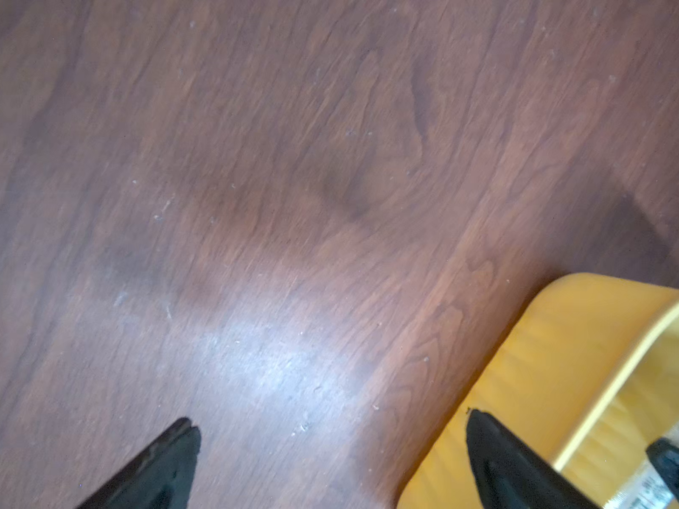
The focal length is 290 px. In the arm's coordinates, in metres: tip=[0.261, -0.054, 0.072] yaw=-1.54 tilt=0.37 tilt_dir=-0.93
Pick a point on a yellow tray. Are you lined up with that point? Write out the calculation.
Yellow tray: pixel (615, 356)
Going straight down, the gripper lands at: (304, 332)
Error right in the image ~ 0.133 m
Error up in the image ~ -0.002 m
Image right, in the arm's axes = (cos(yaw), sin(yaw)) = (cos(-1.54), sin(-1.54)) = (0.031, -1.000)
Image up, in the arm's axes = (-sin(yaw), cos(yaw)) = (1.000, 0.031)
Move = error right * image right + error up * image up = 0.133 * (0.031, -1.000) + (-0.002) * (1.000, 0.031) = (0.002, -0.133) m
Goal = tip + move = (0.261, -0.054) + (0.002, -0.133) = (0.263, -0.187) m
Length of the move = sqrt(0.002**2 + (-0.133)**2) = 0.133 m
Lined up (within 0.02 m)? 0.133 >= 0.02, so no
